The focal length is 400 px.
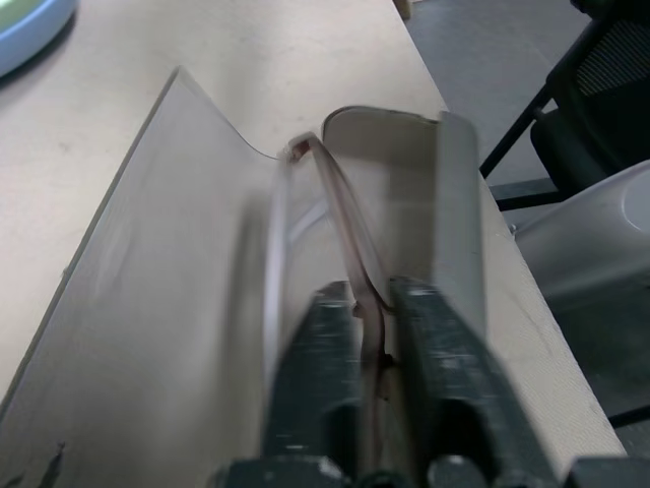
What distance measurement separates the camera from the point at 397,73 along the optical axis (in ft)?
0.70

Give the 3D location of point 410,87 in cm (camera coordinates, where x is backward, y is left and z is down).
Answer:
(-20.8, -4.5, -8.3)

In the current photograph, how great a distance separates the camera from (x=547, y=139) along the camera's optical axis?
734mm

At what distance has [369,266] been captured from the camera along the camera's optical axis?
0.11m

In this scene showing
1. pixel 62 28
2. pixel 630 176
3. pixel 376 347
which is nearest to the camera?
pixel 376 347

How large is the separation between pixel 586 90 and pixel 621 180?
0.39 meters

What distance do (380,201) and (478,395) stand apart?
0.10m

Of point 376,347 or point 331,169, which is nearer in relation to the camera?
point 376,347

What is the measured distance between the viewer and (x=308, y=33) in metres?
0.23

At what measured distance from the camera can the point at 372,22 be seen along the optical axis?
23.5 centimetres

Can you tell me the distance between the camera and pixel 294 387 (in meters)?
0.07

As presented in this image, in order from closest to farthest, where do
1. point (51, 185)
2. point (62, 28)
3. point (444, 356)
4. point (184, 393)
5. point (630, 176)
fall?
point (444, 356) < point (184, 393) < point (51, 185) < point (62, 28) < point (630, 176)

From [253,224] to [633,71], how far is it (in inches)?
29.76

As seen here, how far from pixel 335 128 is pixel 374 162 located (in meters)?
0.02

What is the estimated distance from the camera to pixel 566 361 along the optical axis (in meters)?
0.13

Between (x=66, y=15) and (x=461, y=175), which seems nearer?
(x=461, y=175)

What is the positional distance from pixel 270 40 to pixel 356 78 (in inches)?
2.22

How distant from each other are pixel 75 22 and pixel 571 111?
0.76 meters

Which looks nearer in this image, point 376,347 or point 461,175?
point 376,347

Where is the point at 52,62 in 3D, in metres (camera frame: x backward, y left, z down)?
(-0.209, 0.145, -0.098)

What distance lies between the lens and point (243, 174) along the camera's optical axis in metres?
0.17

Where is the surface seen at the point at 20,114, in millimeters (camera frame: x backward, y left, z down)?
(-190, 147, -64)

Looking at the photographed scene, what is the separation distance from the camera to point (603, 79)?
0.66 m
